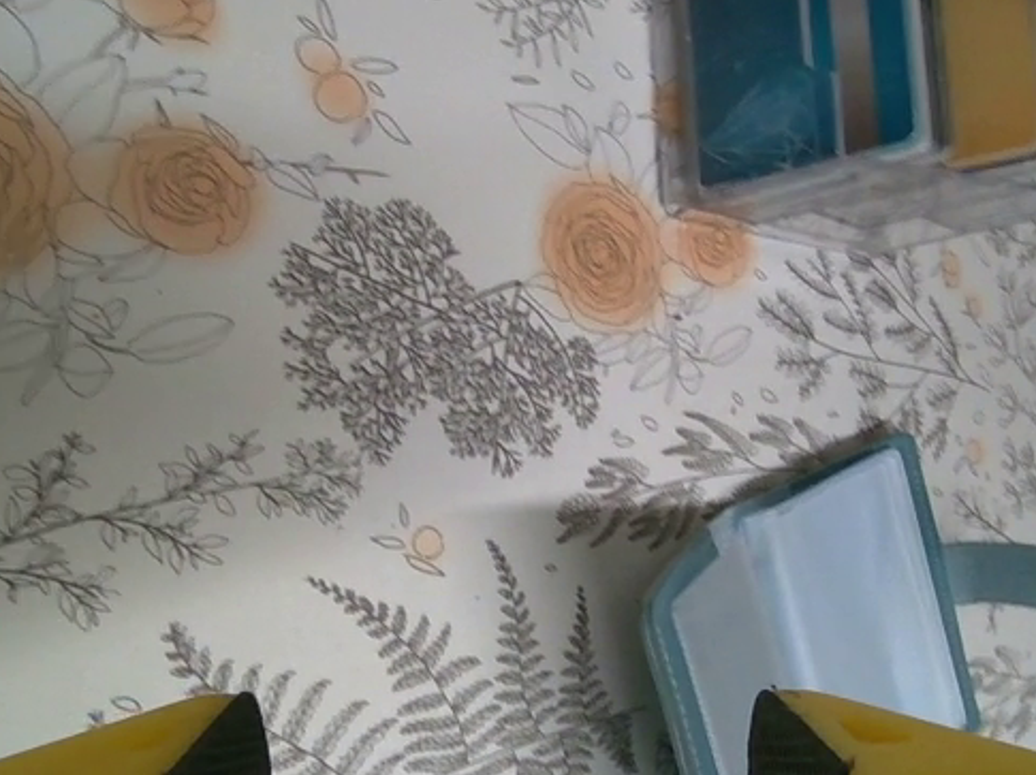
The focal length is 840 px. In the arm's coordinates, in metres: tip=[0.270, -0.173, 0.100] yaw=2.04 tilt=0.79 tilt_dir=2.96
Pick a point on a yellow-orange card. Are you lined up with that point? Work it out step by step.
Yellow-orange card: at (987, 22)
Going straight down, the gripper lands at: (282, 653)
Offset right in the picture ≈ 0.163 m
Offset up in the picture ≈ 0.156 m
Picture right, in the arm's axes = (cos(yaw), sin(yaw)) = (cos(2.04), sin(2.04)) = (-0.452, 0.892)
Picture up, in the arm's axes = (-sin(yaw), cos(yaw)) = (-0.892, -0.452)
Move = offset right × picture right + offset up × picture up = 0.163 × (-0.452, 0.892) + 0.156 × (-0.892, -0.452) = (-0.213, 0.075) m
Target = tip + move = (0.270, -0.173) + (-0.213, 0.075) = (0.057, -0.098) m
Distance to move = √((-0.213)² + 0.075²) = 0.226 m
Lined up (within 0.02 m)? 0.226 ≥ 0.02, so no
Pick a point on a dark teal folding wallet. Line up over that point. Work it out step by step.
Dark teal folding wallet: at (827, 650)
Going straight down, the gripper lands at: (282, 653)
Offset right in the picture ≈ 0.155 m
Offset up in the picture ≈ -0.009 m
Picture right, in the arm's axes = (cos(yaw), sin(yaw)) = (cos(2.04), sin(2.04)) = (-0.452, 0.892)
Picture up, in the arm's axes = (-sin(yaw), cos(yaw)) = (-0.892, -0.452)
Move = offset right × picture right + offset up × picture up = 0.155 × (-0.452, 0.892) + (-0.009) × (-0.892, -0.452) = (-0.062, 0.142) m
Target = tip + move = (0.270, -0.173) + (-0.062, 0.142) = (0.208, -0.031) m
Distance to move = √((-0.062)² + 0.142²) = 0.155 m
Lined up to begin with (within 0.02 m)? 0.155 ≥ 0.02, so no
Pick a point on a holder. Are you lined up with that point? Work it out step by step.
Holder: at (870, 178)
Going straight down, the gripper lands at: (282, 653)
Offset right in the picture ≈ 0.136 m
Offset up in the picture ≈ 0.114 m
Picture right, in the arm's axes = (cos(yaw), sin(yaw)) = (cos(2.04), sin(2.04)) = (-0.452, 0.892)
Picture up, in the arm's axes = (-sin(yaw), cos(yaw)) = (-0.892, -0.452)
Move = offset right × picture right + offset up × picture up = 0.136 × (-0.452, 0.892) + 0.114 × (-0.892, -0.452) = (-0.163, 0.070) m
Target = tip + move = (0.270, -0.173) + (-0.163, 0.070) = (0.107, -0.103) m
Distance to move = √((-0.163)² + 0.070²) = 0.177 m
Lined up (within 0.02 m)? 0.177 ≥ 0.02, so no
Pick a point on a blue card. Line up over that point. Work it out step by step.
Blue card: at (752, 30)
Going straight down, the gripper lands at: (282, 653)
Offset right in the picture ≈ 0.113 m
Offset up in the picture ≈ 0.157 m
Picture right, in the arm's axes = (cos(yaw), sin(yaw)) = (cos(2.04), sin(2.04)) = (-0.452, 0.892)
Picture up, in the arm's axes = (-sin(yaw), cos(yaw)) = (-0.892, -0.452)
Move = offset right × picture right + offset up × picture up = 0.113 × (-0.452, 0.892) + 0.157 × (-0.892, -0.452) = (-0.191, 0.030) m
Target = tip + move = (0.270, -0.173) + (-0.191, 0.030) = (0.079, -0.143) m
Distance to move = √((-0.191)² + 0.030²) = 0.193 m
Lined up to begin with (within 0.02 m)? 0.193 ≥ 0.02, so no
